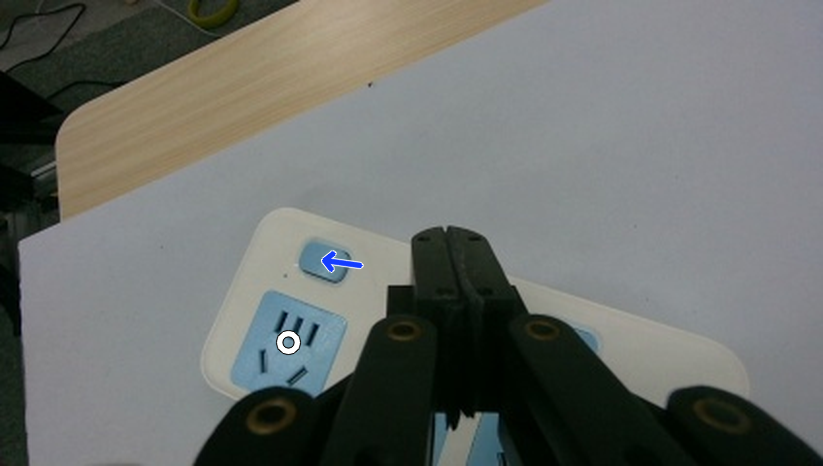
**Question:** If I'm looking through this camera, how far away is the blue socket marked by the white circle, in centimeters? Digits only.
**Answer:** 14.3

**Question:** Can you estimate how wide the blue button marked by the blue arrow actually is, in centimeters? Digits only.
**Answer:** 1.2

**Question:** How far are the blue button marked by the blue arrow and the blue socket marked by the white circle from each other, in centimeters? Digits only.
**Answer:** 3.0

